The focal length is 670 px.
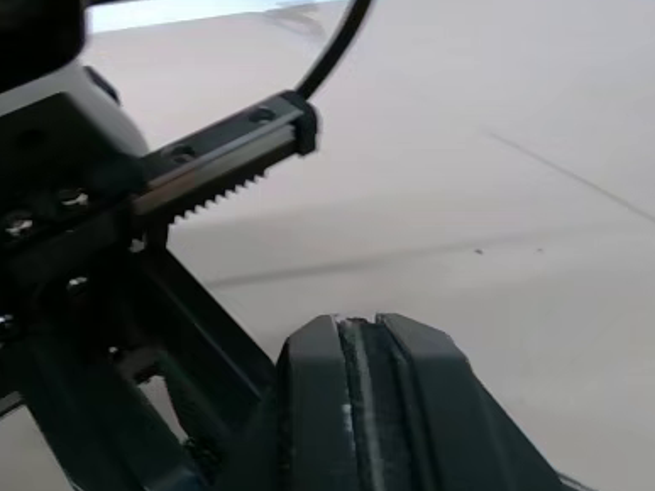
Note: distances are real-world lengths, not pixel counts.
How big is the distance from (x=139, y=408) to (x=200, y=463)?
0.59 inches

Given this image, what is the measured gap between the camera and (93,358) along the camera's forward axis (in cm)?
11.8

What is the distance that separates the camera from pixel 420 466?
0.062 metres

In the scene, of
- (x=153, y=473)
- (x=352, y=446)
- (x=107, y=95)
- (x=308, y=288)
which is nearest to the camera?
(x=352, y=446)

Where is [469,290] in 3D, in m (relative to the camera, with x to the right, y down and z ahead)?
(0.057, 0.018, 0.273)

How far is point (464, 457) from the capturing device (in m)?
0.062

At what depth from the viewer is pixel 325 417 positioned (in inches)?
2.61

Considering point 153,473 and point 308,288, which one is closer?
point 153,473

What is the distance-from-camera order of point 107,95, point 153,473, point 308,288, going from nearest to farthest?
point 153,473
point 107,95
point 308,288

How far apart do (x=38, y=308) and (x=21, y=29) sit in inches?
1.97

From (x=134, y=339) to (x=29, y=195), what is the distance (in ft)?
0.116

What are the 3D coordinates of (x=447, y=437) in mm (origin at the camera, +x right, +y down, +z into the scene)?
(11, 18, 64)

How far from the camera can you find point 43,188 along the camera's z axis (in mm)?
125

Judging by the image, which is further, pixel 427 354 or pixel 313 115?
pixel 313 115

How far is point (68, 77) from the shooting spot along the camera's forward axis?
0.421 feet

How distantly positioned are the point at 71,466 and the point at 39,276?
0.119 ft

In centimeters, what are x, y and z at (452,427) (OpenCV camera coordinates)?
(1.2, 1.8, 6.5)

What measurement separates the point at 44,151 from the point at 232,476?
0.291ft

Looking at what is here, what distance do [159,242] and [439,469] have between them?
9.3 centimetres

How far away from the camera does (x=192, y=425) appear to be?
0.131 meters

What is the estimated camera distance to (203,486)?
0.330 feet

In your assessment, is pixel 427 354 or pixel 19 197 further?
pixel 19 197

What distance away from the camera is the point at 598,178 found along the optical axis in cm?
35.9
